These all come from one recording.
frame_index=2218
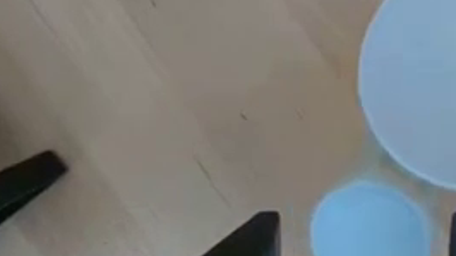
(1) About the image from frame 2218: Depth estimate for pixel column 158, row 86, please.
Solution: Around 19.7 cm
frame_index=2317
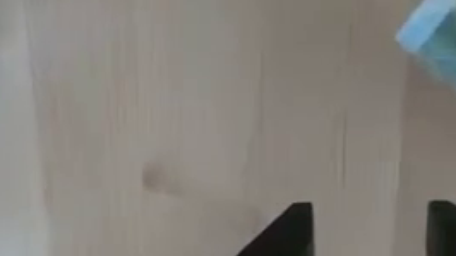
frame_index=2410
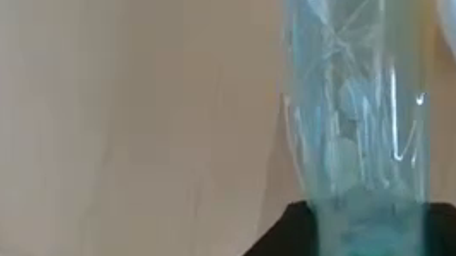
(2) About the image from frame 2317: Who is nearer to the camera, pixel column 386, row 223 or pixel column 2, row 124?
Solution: Pixel column 386, row 223
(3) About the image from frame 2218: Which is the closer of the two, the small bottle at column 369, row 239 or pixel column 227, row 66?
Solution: The small bottle at column 369, row 239
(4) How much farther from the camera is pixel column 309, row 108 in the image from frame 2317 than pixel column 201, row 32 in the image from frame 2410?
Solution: 2.4 cm
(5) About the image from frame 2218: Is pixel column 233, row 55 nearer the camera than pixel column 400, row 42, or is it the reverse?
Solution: Pixel column 400, row 42
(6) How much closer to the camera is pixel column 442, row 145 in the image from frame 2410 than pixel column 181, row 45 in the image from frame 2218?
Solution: 4.9 cm
